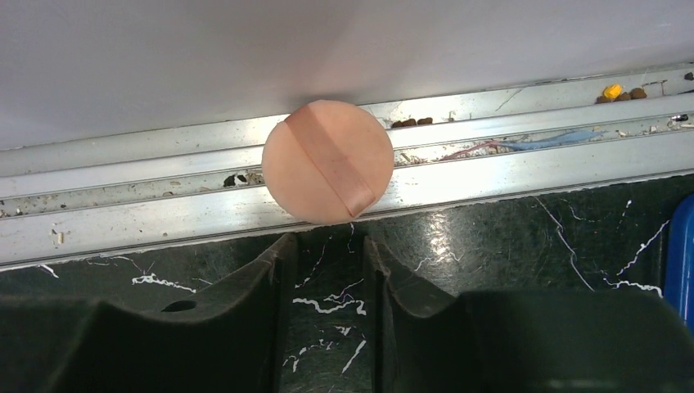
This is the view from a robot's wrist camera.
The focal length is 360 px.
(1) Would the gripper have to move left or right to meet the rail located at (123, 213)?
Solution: Confirmed: left.
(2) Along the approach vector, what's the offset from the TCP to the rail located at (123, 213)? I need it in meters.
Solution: 0.02 m forward.
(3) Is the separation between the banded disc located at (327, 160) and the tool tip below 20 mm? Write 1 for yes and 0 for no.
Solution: 0
